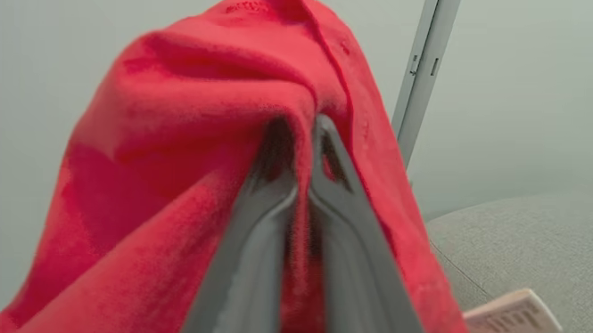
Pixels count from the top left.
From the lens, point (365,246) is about 7.5 centimeters away.
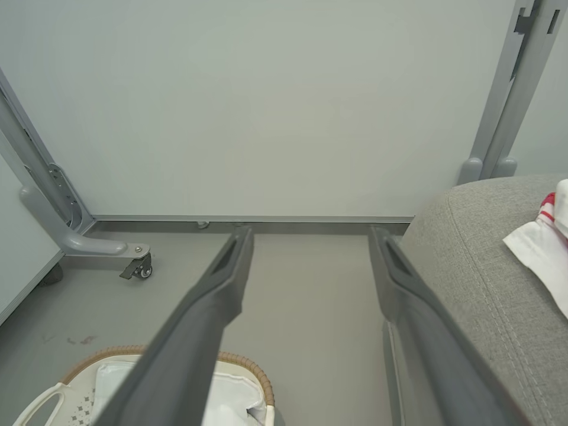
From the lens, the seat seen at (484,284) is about 23.8 centimeters away.
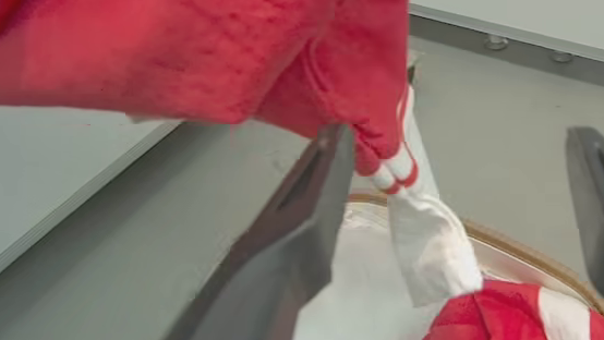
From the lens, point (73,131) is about 64.8 centimeters away.
